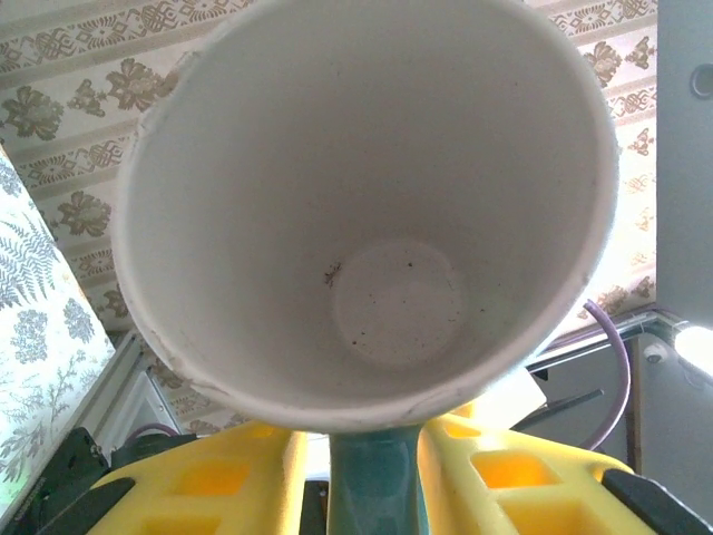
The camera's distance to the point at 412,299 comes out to 12.3cm.
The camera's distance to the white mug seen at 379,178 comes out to 11.6cm.
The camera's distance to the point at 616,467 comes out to 6.4cm.
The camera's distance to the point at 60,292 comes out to 54.1cm.
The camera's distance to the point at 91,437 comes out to 51.4cm.
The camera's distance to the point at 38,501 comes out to 40.2cm.
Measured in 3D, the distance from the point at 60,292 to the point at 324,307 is 55.4cm.
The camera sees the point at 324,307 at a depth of 12.8cm.
